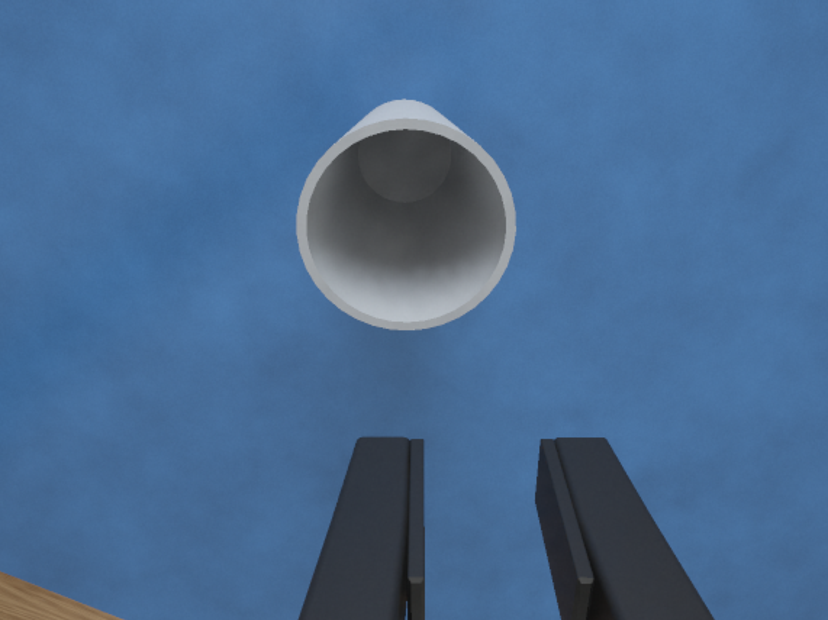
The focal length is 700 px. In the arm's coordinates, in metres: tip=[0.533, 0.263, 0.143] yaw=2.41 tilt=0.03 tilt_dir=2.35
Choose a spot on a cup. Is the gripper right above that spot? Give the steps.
Cup: at (406, 219)
Where the gripper would land: (431, 171)
Error right in the image ≈ -0.011 m
Error up in the image ≈ -0.016 m
Image right, in the arm's axes = (cos(yaw), sin(yaw)) = (cos(2.41), sin(2.41)) = (-0.744, 0.668)
Image up, in the arm's axes = (-sin(yaw), cos(yaw)) = (-0.668, -0.744)
Move = error right × image right + error up × image up = -0.011 × (-0.744, 0.668) + (-0.016) × (-0.668, -0.744) = (0.019, 0.005) m
Goal = tip + move = (0.533, 0.263) + (0.019, 0.005) = (0.552, 0.268) m
Distance to move = √(0.019² + 0.005²) = 0.01965 m
Lined up (within 0.02 m)? 0.01965 < 0.02, so yes
